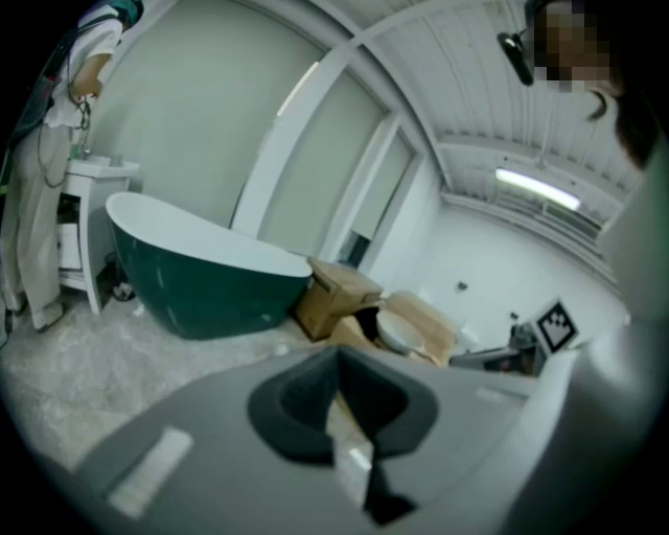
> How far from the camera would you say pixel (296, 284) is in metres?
Roughly 0.98 meters.
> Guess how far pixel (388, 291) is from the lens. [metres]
Somewhere near 2.94 meters.
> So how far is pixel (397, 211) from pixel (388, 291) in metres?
approx 1.51 meters
